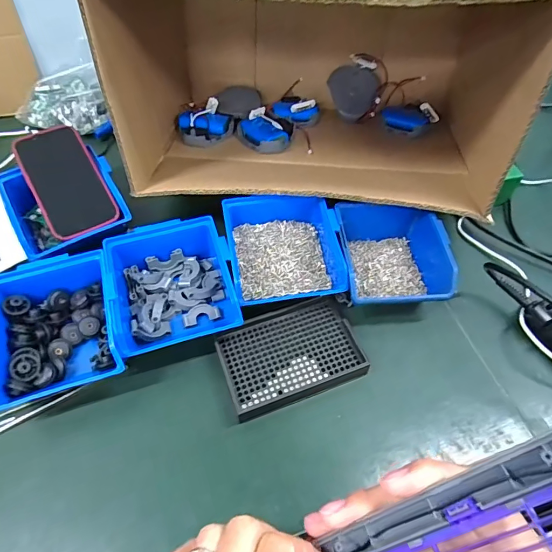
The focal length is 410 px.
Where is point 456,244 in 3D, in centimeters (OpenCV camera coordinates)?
(23.2, -4.0, 52.0)

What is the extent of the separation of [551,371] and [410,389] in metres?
0.155

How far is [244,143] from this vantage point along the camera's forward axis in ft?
1.894

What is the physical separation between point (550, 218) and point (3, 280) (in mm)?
672

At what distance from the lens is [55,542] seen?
0.326 m

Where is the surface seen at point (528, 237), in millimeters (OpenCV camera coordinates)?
(342, -52, 551)

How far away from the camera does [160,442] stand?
370 mm

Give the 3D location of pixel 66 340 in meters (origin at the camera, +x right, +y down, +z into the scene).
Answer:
(-0.211, 0.065, 0.409)

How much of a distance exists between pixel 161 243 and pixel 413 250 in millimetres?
299

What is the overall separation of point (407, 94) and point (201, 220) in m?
0.390

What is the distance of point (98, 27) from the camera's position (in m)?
0.361

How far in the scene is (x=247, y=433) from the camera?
1.210ft

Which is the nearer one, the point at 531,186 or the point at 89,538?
the point at 89,538

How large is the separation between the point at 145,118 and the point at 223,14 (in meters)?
0.231

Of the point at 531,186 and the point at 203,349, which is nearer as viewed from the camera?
the point at 203,349

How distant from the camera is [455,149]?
573mm

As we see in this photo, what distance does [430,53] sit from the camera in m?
0.577

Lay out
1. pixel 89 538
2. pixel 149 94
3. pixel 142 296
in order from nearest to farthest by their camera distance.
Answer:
pixel 89 538 → pixel 142 296 → pixel 149 94

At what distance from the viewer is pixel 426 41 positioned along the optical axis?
56.9 centimetres

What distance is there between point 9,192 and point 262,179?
0.993ft

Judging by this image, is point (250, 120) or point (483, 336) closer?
point (483, 336)

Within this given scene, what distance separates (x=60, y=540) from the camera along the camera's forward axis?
0.327 metres

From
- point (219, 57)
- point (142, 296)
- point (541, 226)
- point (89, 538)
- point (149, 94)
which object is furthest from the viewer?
point (219, 57)
